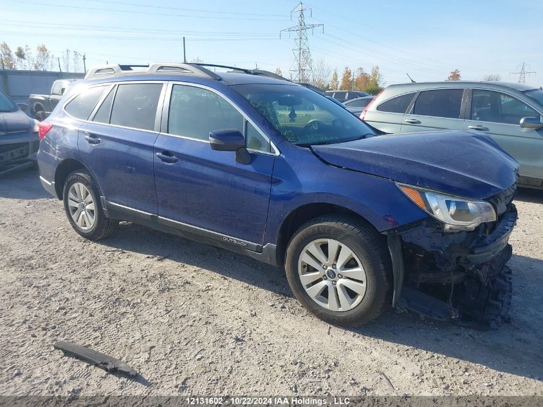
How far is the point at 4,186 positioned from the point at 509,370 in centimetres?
815

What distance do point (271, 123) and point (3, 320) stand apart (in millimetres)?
2570

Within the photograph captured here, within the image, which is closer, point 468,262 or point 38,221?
point 468,262

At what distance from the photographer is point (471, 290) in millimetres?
3245

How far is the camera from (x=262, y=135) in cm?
353

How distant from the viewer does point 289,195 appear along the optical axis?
10.9 ft

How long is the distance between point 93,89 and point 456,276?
13.8 ft

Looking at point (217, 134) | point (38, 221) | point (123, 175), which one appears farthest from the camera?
point (38, 221)

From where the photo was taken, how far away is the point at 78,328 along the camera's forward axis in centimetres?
328

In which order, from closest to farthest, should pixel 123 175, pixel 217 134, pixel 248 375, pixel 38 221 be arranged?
pixel 248 375, pixel 217 134, pixel 123 175, pixel 38 221

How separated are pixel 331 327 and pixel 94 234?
2980mm

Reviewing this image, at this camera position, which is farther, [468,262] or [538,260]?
[538,260]

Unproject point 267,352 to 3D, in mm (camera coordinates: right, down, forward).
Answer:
(-24, 1010, 3012)

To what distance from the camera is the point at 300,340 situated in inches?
124

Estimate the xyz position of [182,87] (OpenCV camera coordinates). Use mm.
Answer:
(-832, -1081, 4136)

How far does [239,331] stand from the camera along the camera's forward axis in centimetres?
325

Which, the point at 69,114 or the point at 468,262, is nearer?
the point at 468,262

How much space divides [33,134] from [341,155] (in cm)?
747

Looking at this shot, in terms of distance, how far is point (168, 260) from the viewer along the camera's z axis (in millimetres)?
4554

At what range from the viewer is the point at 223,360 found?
9.55 feet

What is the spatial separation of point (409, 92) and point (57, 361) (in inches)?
257

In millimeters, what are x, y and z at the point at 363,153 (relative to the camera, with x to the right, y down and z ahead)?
(664, -359, 3213)

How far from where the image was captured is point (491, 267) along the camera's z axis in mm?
3169
